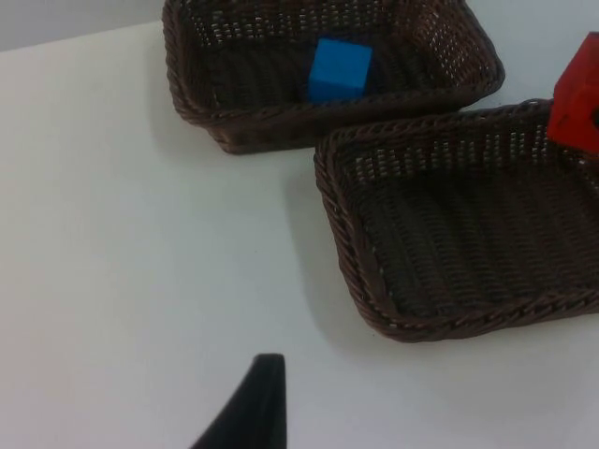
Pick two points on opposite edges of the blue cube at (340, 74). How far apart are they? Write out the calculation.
True span ≈ 5.0 cm
Edges: (310, 68), (366, 80)
Apparent span = √((366 − 310)² + (80 − 68)²) = 57 px
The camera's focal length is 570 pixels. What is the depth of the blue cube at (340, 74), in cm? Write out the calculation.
Distance from the camera = focal length × true span ÷ apparent span = 570 × 5.0 ÷ 57 = 50.0 cm
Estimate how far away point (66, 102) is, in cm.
56.5
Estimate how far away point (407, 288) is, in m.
0.44
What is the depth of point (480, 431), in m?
0.40
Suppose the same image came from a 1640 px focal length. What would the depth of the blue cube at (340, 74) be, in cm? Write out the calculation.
Distance from the camera = focal length × true span ÷ apparent span = 1640 × 5.0 ÷ 57 = 143.9 cm
